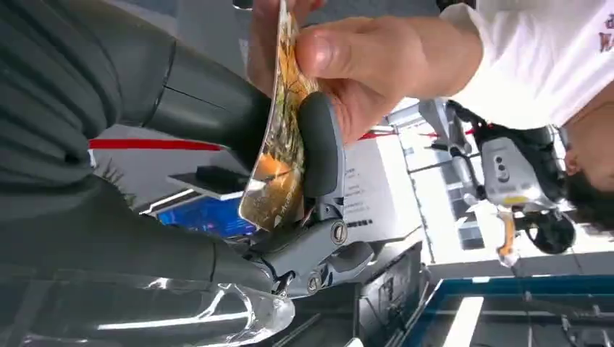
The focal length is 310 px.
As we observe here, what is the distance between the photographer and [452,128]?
1.728 m

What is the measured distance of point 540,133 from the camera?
1.399 metres
